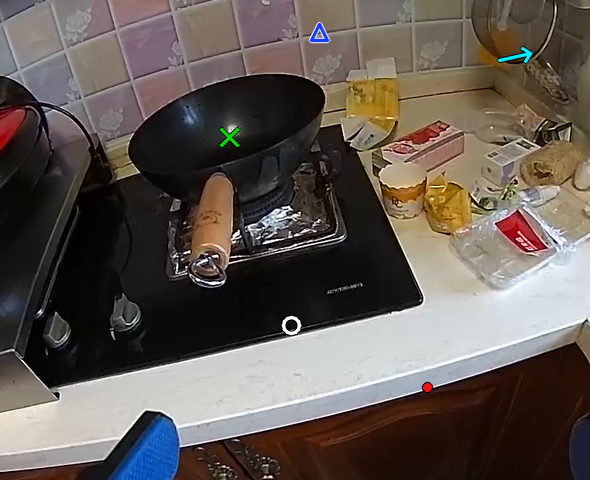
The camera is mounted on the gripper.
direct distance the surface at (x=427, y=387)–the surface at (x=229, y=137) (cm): 41.6
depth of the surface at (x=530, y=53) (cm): 52.7
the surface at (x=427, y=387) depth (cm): 41.5
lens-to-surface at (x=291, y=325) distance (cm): 45.9
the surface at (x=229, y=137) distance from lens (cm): 62.9
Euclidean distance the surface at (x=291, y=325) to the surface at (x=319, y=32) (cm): 52.9
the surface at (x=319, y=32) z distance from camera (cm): 74.5
